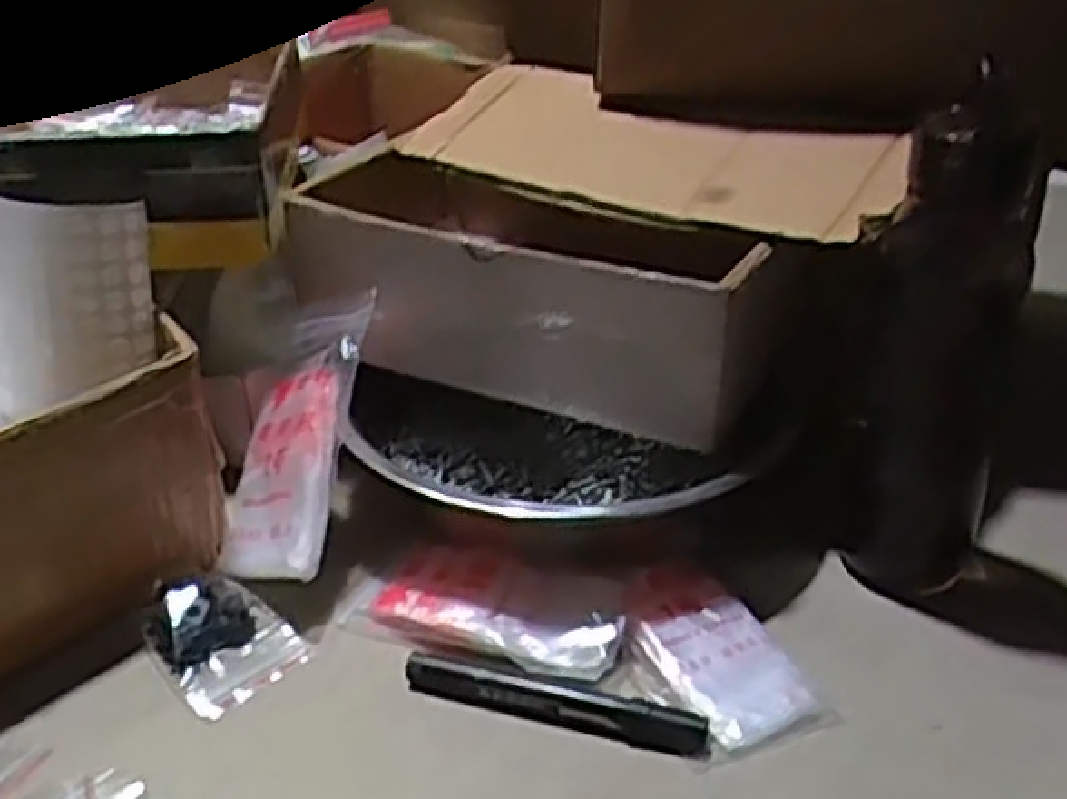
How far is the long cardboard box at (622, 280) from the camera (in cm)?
65.1
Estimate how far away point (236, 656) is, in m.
0.53
